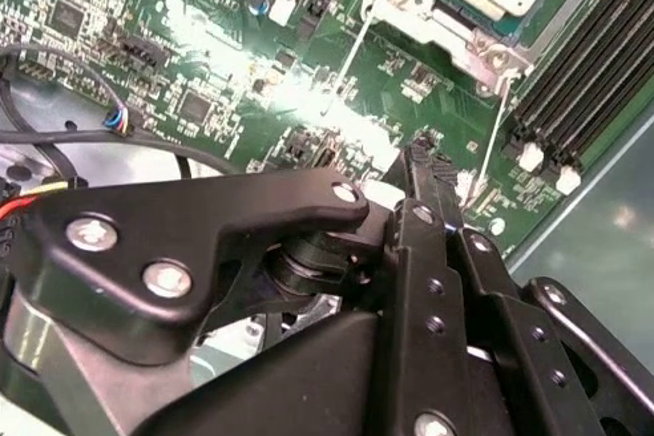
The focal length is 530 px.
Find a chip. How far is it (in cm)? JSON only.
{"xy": [68, 19], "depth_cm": 20.8}
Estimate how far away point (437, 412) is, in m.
0.067
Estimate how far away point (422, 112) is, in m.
0.226
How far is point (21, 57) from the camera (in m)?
0.216
